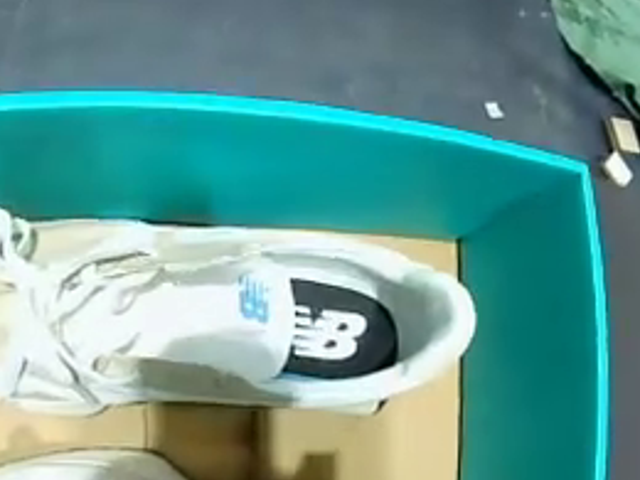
The point at <80, 65> has a depth from the camera of 116 cm.
In terms of distance to the camera, between the point at <459, 84> and the point at <402, 173> the larger belongs to the point at <459, 84>.
How much farther the point at <235, 468> is than the point at <156, 289> from the camera: 7 cm.
The camera is separated from the point at <508, 254> by 31 cm.
The depth of the point at <107, 45> is 119 cm.
